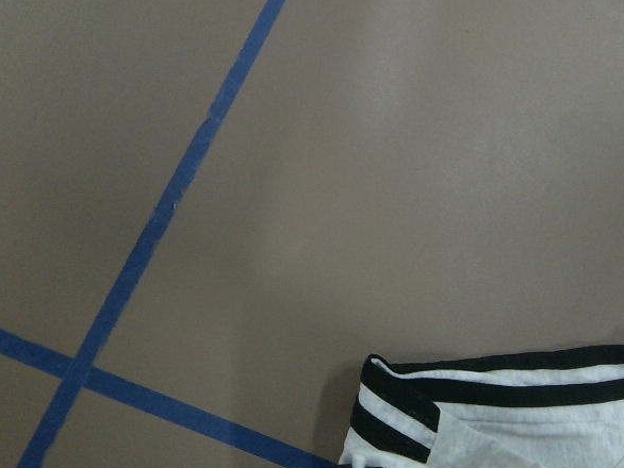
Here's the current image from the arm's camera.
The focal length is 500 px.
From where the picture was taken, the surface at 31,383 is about 22.8 cm away.
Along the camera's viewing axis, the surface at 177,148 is 26.9 cm out.
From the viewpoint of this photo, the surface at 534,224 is 30.3 cm away.
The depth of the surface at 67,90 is 26.5 cm.
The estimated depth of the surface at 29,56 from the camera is 26.5 cm.
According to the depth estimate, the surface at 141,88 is 27.3 cm from the camera.
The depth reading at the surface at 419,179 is 29.4 cm.
